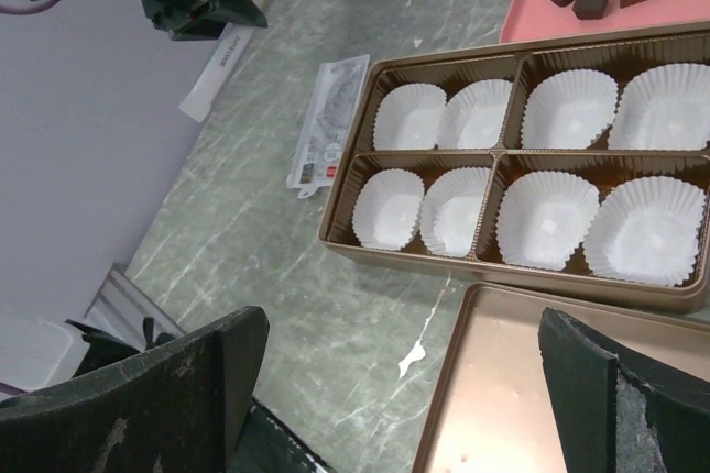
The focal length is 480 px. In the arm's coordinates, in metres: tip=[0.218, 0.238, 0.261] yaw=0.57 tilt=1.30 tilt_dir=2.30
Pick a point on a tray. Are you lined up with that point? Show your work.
Tray: pixel (488, 470)
Going straight down, the gripper lands at: (584, 395)
Offset right in the image ~ -0.077 m
Offset up in the image ~ -0.052 m
Image right, in the arm's axes = (cos(yaw), sin(yaw)) = (cos(0.57), sin(0.57)) = (0.842, 0.540)
Image up, in the arm's axes = (-sin(yaw), cos(yaw)) = (-0.540, 0.842)
Move = offset right * image right + offset up * image up = -0.077 * (0.842, 0.540) + (-0.052) * (-0.540, 0.842) = (-0.037, -0.085) m
Target = tip + move = (0.218, 0.238) + (-0.037, -0.085) = (0.181, 0.153) m
Distance to move = sqrt((-0.037)**2 + (-0.085)**2) = 0.093 m
Lined up (within 0.02 m)? 0.093 >= 0.02, so no
